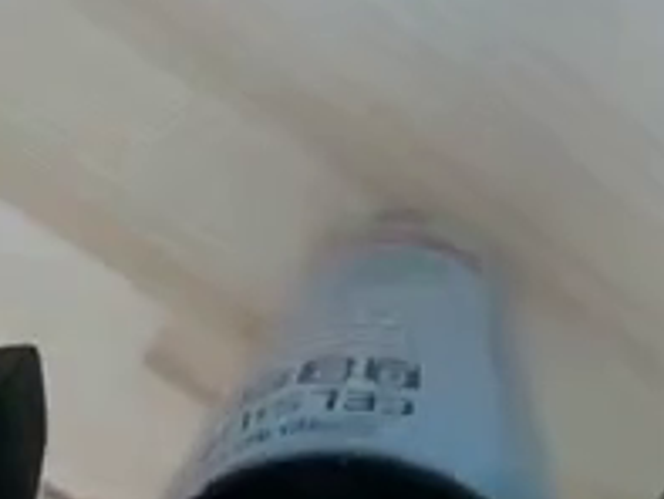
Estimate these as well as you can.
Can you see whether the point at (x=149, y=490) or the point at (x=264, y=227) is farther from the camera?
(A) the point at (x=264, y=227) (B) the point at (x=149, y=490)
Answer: B
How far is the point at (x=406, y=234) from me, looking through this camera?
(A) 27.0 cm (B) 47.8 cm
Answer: A
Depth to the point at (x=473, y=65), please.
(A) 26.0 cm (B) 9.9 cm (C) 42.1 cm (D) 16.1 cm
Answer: A
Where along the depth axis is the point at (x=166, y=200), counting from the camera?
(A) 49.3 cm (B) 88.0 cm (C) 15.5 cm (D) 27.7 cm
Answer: D
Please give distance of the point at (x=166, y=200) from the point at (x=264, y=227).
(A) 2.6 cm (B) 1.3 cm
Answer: A
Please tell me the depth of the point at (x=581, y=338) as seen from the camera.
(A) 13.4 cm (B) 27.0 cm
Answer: B
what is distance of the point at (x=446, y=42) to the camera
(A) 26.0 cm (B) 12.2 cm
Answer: A
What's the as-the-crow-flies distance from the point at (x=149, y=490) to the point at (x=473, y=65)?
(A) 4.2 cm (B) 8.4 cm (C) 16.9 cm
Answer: C
